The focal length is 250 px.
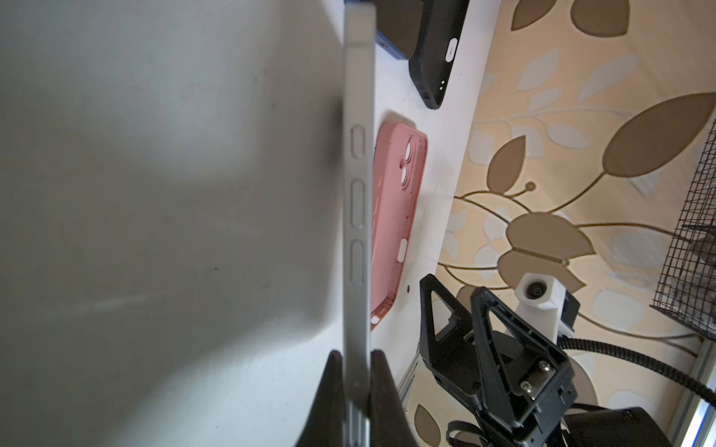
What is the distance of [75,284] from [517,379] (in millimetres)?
248

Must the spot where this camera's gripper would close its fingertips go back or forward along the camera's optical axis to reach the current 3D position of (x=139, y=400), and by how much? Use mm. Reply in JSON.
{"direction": "back", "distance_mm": 24}

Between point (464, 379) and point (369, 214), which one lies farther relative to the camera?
point (464, 379)

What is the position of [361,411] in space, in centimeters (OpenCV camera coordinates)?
(0.1, 5.4, 7.7)

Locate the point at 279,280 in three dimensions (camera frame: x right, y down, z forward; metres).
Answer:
(-0.034, 0.023, 0.107)

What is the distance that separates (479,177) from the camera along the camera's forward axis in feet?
1.706

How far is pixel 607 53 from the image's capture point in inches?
16.80

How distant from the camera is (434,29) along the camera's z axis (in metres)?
0.178

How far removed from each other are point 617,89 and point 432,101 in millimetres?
450

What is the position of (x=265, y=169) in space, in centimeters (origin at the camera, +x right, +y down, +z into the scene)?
(-3.2, -1.8, 8.7)

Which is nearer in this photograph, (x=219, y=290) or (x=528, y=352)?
(x=219, y=290)

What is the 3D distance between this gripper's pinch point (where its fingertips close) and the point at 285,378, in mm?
55

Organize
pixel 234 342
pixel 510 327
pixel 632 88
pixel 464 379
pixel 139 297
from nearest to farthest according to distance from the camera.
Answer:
pixel 139 297
pixel 234 342
pixel 510 327
pixel 464 379
pixel 632 88

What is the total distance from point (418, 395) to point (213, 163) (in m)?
0.676

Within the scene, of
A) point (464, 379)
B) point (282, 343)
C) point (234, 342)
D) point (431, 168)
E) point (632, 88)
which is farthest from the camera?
point (632, 88)

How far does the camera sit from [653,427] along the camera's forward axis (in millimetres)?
204

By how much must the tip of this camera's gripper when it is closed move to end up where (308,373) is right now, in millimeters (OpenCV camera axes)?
(-28, 32, 53)

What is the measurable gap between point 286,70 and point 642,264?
601 mm

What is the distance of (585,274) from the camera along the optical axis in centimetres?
44.3

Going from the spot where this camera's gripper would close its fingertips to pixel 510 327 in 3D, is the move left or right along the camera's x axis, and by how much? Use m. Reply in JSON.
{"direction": "right", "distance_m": 0.124}

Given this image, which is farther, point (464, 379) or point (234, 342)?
point (464, 379)

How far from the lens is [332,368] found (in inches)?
3.16

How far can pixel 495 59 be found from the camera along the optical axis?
1.645 feet

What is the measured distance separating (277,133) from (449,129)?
11.15 inches

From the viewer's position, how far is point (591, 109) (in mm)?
437

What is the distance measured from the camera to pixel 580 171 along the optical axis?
44.5 cm

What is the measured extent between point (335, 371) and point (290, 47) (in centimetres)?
10.0
